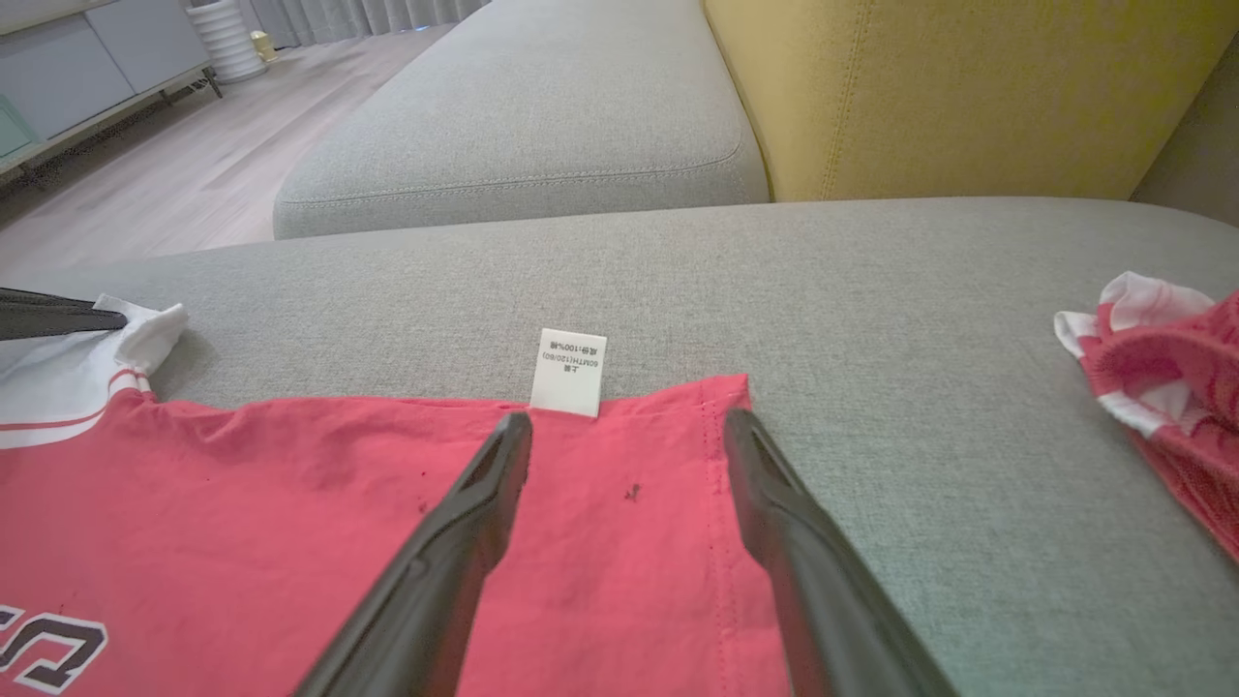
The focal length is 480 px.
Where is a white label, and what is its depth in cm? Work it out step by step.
Position in the image: (569, 373)
Edge pixels: (563, 411), (576, 333)
Size in pixels = sqrt((576 - 563)^2 + (411 - 333)^2) = 79 px
Actual size ≈ 3.5 cm
Depth = focal length * actual size / size in pixels = 480 * 3.5 / 79 = 21.3 cm
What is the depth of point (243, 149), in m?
1.725
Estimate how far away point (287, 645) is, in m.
0.143
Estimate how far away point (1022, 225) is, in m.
0.285
